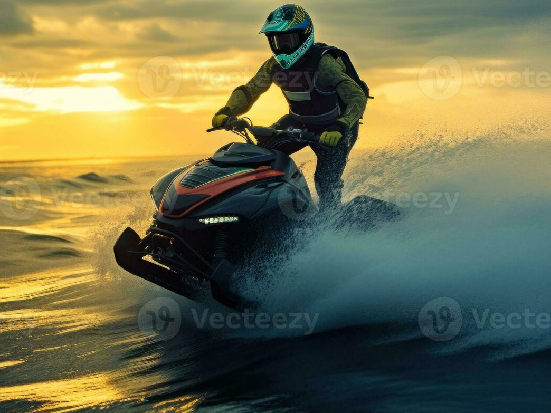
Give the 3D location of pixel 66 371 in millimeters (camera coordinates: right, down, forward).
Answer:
(-1517, 1200, 4779)

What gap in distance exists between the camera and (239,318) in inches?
225

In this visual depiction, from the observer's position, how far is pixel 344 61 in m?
6.51

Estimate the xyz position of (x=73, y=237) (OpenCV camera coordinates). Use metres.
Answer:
(-4.96, 0.75, 16.20)

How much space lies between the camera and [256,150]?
223 inches

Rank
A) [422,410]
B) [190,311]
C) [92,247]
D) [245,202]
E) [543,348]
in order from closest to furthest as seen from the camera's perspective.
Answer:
[422,410]
[543,348]
[245,202]
[190,311]
[92,247]

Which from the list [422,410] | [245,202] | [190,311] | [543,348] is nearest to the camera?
[422,410]

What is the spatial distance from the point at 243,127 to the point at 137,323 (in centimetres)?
214

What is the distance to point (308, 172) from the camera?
8.15 m

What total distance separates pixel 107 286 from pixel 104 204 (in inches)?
779

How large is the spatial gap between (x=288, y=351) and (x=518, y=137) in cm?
419

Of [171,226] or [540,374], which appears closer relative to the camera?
[540,374]

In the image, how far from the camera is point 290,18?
6.00 metres

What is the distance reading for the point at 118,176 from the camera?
45.3 meters

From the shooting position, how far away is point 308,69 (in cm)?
639

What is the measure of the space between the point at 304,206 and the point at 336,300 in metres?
0.85

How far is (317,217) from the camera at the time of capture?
5.83 meters

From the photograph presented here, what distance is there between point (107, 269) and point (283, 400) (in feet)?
20.3

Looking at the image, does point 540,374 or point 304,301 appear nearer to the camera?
point 540,374

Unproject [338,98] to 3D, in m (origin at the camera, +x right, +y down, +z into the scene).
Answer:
(0.64, -1.09, 6.71)

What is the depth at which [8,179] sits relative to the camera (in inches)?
1788

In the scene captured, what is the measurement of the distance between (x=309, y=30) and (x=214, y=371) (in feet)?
11.0

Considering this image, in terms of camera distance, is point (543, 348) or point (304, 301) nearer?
point (543, 348)
